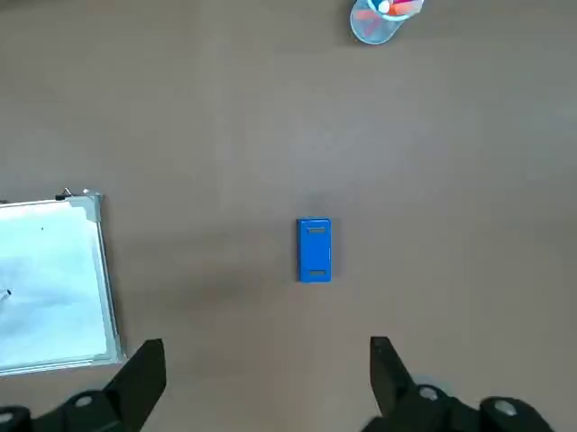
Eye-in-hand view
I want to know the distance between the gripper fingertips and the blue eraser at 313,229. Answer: 432 mm
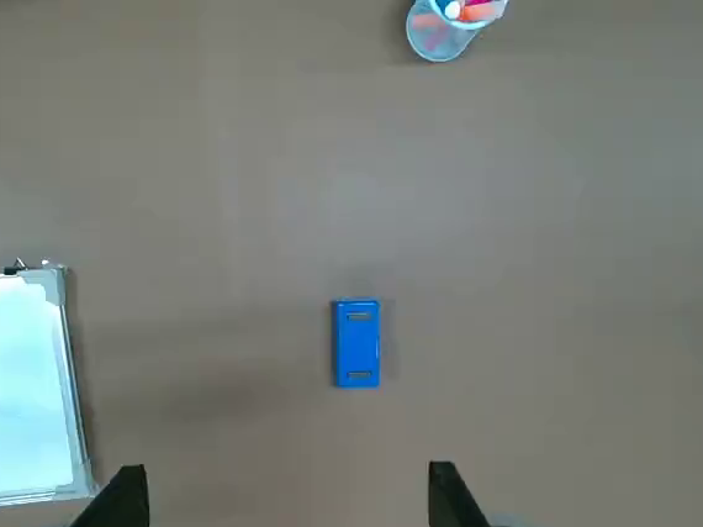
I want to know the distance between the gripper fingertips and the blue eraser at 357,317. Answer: 433 mm
